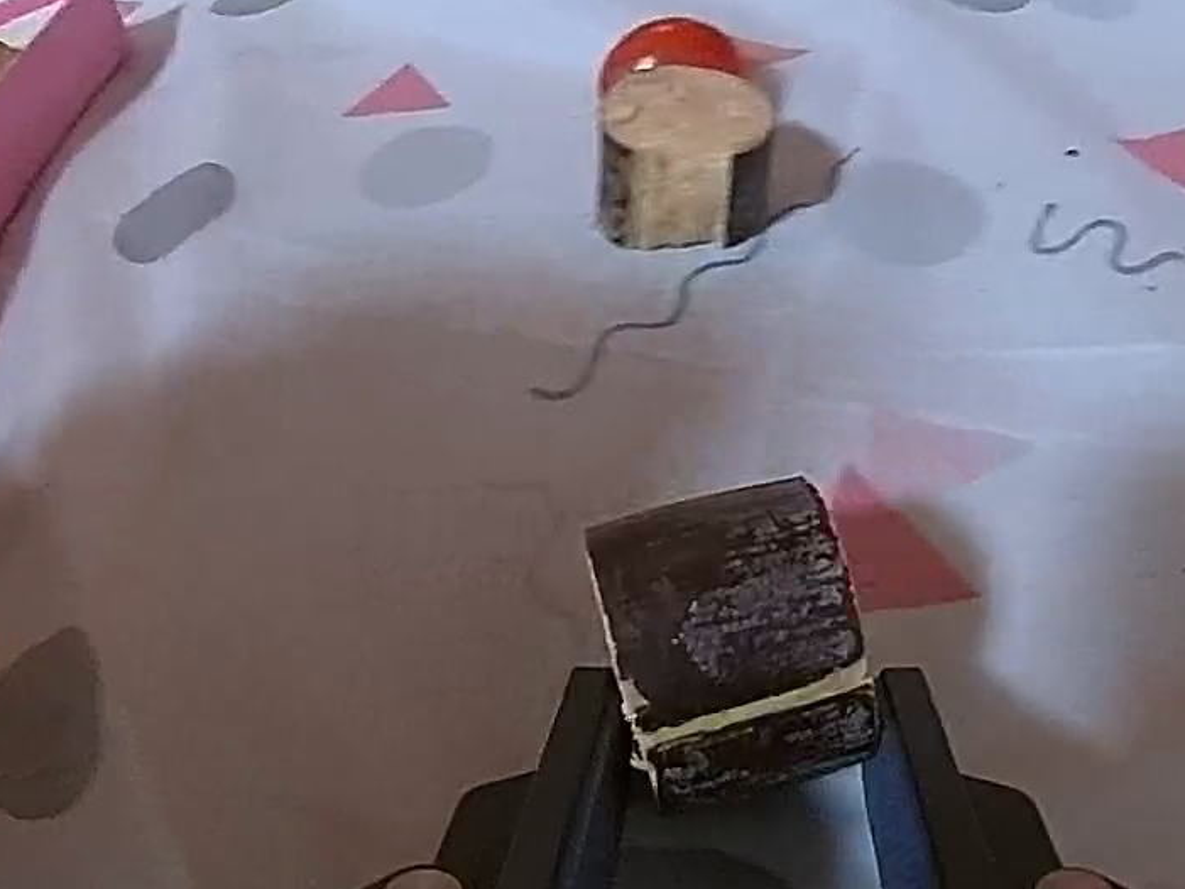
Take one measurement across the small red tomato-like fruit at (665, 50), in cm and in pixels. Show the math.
Actual span ≈ 2.7 cm
Edge pixels: (605, 58), (734, 42)
Span in the image = √((734 - 605)² + (58 - 42)²) = 130 px
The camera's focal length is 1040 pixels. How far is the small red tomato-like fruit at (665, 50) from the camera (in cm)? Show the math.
Distance from the camera = focal length × actual span / span in the image = 1040 × 2.7 / 130 = 21.6 cm
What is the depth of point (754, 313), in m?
0.180
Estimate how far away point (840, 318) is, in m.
0.178
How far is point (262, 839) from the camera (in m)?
0.117
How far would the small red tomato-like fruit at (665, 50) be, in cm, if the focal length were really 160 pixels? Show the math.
Distance from the camera = focal length × actual span / span in the image = 160 × 2.7 / 130 = 3.3 cm
